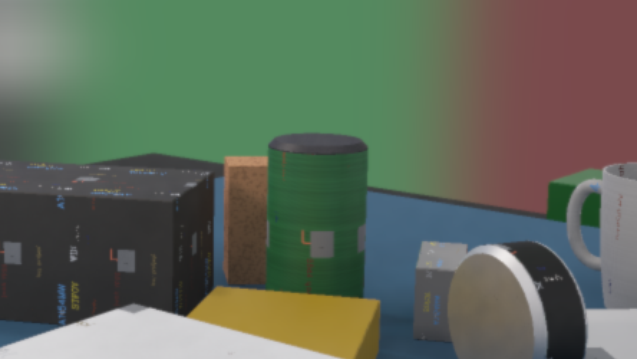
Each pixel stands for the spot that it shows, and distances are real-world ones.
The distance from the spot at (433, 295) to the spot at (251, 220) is 7 inches.
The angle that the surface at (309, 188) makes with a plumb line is 0°.
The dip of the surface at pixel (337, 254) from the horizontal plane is 90°.
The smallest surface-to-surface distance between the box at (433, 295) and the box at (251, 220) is 4 inches.
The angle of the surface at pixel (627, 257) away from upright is 4°.
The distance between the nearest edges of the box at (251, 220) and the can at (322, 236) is 2 inches.
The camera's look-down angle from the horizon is 11°.
